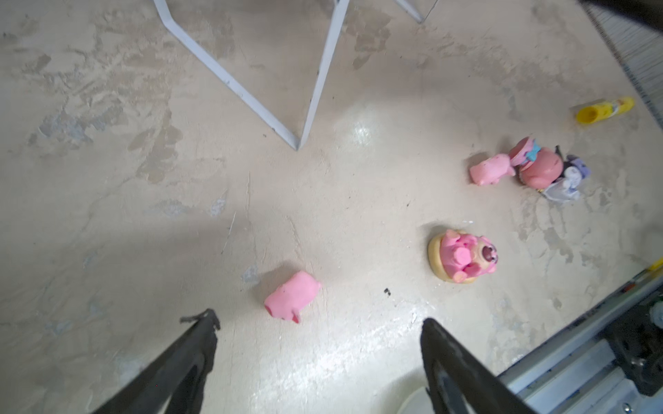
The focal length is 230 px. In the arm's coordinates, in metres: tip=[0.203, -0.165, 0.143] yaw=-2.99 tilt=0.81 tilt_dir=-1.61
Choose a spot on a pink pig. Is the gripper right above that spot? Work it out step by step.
Pink pig: at (292, 296)
Where the gripper would land: (290, 308)
Offset right in the picture ≈ 0.000 m
Offset up in the picture ≈ 0.008 m
Picture right, in the arm's axes = (cos(yaw), sin(yaw)) = (cos(-2.99), sin(-2.99)) = (-0.989, -0.151)
Picture up, in the arm's axes = (-sin(yaw), cos(yaw)) = (0.151, -0.989)
Move = offset right × picture right + offset up × picture up = 0.000 × (-0.989, -0.151) + 0.008 × (0.151, -0.989) = (0.001, -0.008) m
New position = tip + move = (0.203, -0.165) + (0.001, -0.008) = (0.204, -0.173) m
Distance to move = √(0.001² + (-0.008)²) = 0.008 m
Lined up (within 0.02 m)? 0.008 < 0.02, so yes
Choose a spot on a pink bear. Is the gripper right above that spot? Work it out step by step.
Pink bear: at (463, 256)
Where the gripper would land: (290, 308)
Offset right in the picture ≈ 0.168 m
Offset up in the picture ≈ 0.040 m
Picture right, in the arm's axes = (cos(yaw), sin(yaw)) = (cos(-2.99), sin(-2.99)) = (-0.989, -0.151)
Picture up, in the arm's axes = (-sin(yaw), cos(yaw)) = (0.151, -0.989)
Move = offset right × picture right + offset up × picture up = 0.168 × (-0.989, -0.151) + 0.040 × (0.151, -0.989) = (-0.160, -0.065) m
New position = tip + move = (0.203, -0.165) + (-0.160, -0.065) = (0.043, -0.230) m
Distance to move = √((-0.160)² + (-0.065)²) = 0.173 m
Lined up (within 0.02 m)? 0.173 ≥ 0.02, so no
